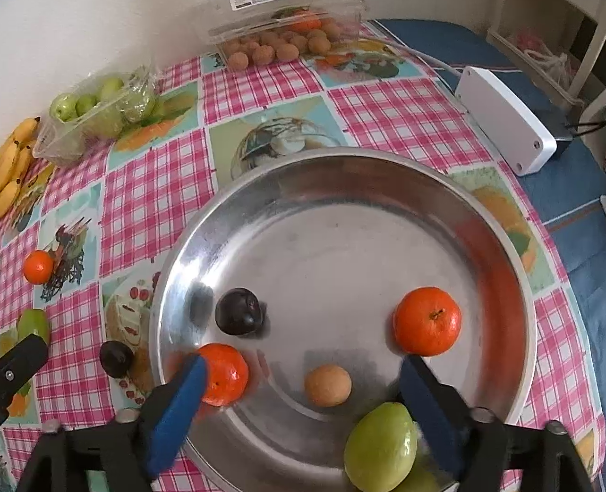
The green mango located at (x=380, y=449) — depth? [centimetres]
11.3
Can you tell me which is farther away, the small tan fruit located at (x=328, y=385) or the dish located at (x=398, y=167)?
dish
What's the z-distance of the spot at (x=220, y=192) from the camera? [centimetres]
18.4
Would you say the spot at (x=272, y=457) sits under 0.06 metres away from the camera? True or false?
false
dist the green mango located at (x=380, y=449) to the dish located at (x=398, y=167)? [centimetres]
16.9
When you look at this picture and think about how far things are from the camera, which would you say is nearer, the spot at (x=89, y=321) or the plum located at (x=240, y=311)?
plum located at (x=240, y=311)
